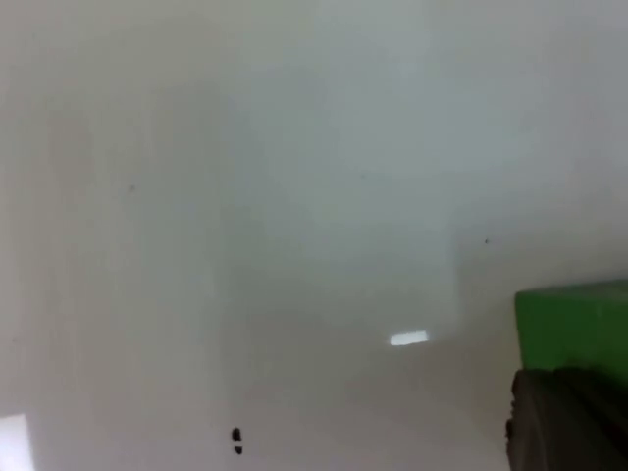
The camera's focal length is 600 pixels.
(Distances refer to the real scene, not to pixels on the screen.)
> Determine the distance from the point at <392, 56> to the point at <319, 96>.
About 2.2 cm.
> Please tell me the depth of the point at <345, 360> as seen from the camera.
The depth is 14.5 cm.
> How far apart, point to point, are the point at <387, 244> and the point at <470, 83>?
They're about 4.7 cm apart.
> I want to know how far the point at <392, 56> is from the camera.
Depth: 15.2 cm.
